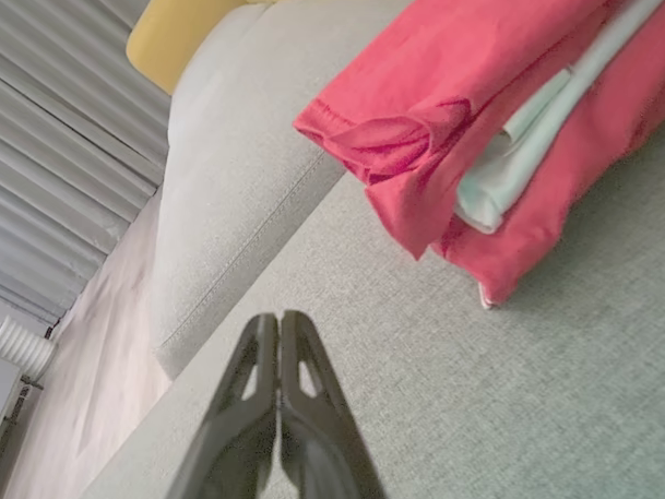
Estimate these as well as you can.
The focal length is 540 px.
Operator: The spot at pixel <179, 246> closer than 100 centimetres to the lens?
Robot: Yep.
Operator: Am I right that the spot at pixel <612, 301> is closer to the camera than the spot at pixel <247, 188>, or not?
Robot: Yep.
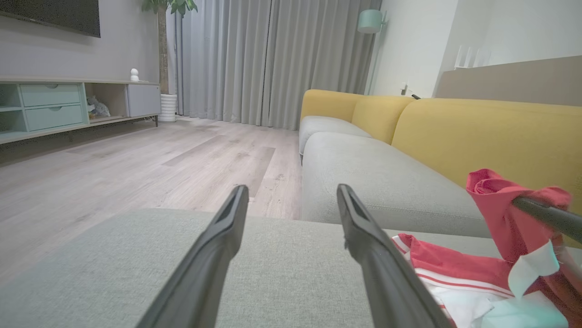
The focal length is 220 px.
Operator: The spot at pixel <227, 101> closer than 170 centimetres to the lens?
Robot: Nope.
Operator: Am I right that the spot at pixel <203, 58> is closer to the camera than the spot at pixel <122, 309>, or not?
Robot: Nope.
